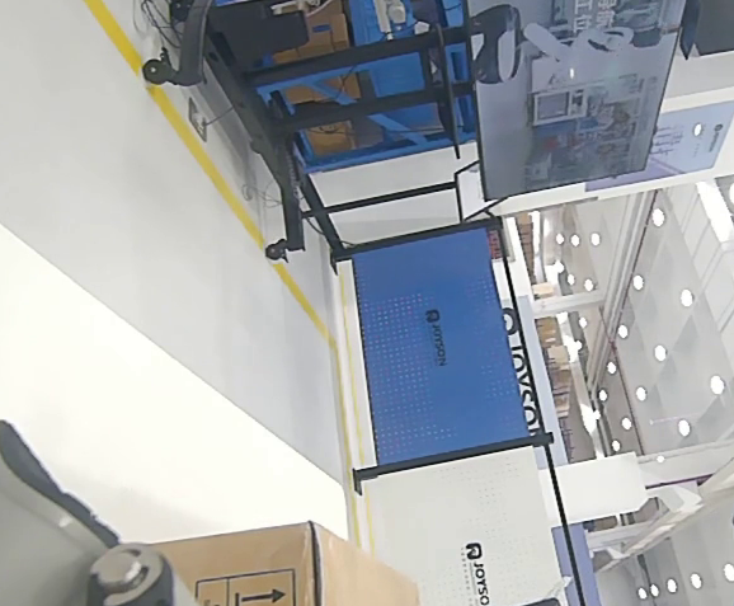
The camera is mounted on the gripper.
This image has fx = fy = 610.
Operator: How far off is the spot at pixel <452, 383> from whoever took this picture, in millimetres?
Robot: Roughly 3459 millimetres.
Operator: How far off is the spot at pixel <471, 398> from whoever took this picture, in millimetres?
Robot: Roughly 3382 millimetres.
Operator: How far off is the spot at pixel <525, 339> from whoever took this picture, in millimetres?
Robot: Roughly 3456 millimetres.
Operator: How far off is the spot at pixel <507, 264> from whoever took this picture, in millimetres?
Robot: Roughly 3721 millimetres.
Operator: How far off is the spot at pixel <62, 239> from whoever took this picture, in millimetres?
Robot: Roughly 1505 millimetres.
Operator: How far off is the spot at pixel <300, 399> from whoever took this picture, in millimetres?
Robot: Roughly 2842 millimetres.
